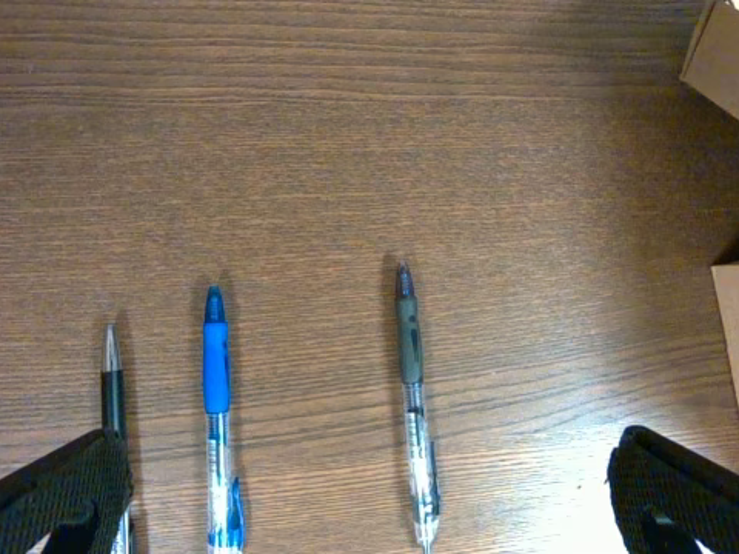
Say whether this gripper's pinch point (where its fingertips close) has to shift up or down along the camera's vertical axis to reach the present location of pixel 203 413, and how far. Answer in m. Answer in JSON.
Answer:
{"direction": "down", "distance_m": 0.030}

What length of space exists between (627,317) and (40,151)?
0.294 metres

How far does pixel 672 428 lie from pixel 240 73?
283 mm

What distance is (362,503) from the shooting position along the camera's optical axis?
0.242 meters

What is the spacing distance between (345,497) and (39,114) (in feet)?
0.743

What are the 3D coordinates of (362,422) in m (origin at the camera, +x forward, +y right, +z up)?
(0.242, -0.003, -0.070)

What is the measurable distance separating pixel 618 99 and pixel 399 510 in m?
0.236

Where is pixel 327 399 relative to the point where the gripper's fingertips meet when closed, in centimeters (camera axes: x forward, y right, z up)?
(14.5, -2.1, -2.5)

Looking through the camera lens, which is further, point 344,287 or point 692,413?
point 692,413

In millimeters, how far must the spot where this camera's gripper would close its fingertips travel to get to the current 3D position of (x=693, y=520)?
52

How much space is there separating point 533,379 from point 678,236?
4.28 inches

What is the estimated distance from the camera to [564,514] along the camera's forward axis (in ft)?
0.832

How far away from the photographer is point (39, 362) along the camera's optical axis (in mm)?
226

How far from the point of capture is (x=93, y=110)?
227mm

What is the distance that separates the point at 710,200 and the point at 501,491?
7.43 inches

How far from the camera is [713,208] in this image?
0.261 m

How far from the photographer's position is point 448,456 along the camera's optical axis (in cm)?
24.7

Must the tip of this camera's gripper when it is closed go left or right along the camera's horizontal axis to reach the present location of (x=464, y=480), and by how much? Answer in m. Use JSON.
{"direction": "right", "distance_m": 0.047}

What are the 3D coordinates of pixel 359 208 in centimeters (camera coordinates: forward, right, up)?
(24.1, -0.5, 3.3)

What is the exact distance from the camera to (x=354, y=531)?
242mm

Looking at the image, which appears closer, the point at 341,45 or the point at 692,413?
the point at 341,45

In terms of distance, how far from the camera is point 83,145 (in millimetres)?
227

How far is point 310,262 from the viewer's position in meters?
0.239

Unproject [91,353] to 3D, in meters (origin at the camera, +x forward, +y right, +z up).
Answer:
(0.228, -0.126, -0.035)
